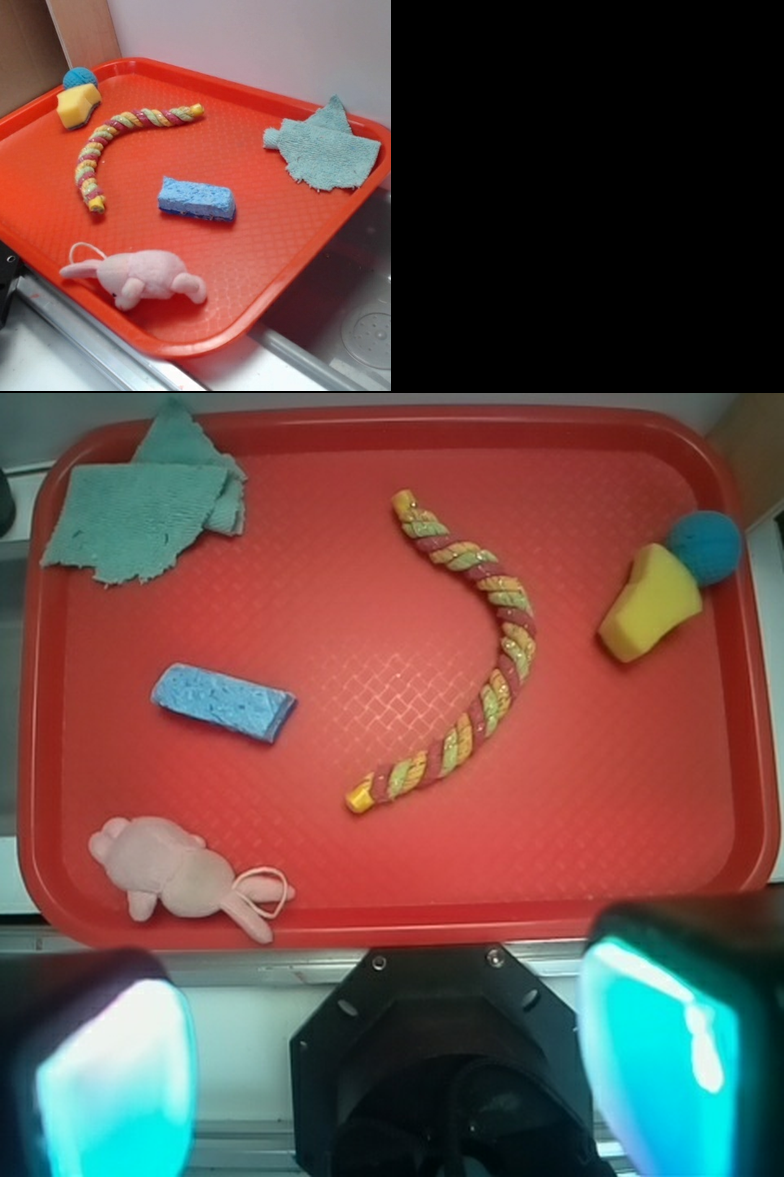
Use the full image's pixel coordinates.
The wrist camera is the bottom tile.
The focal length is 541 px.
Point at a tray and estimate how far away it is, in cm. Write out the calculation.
Pixel: (614, 803)
Endpoints: (21, 691), (762, 660)
Apparent span = sqrt((762 - 21)^2 + (691 - 660)^2) = 742 px
Real span: about 40.3 cm
Distance = focal length * real span / apparent span = 541 * 40.3 / 742 = 29.4 cm
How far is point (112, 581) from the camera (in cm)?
29.4
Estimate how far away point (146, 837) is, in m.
0.263
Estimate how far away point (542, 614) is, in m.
0.297
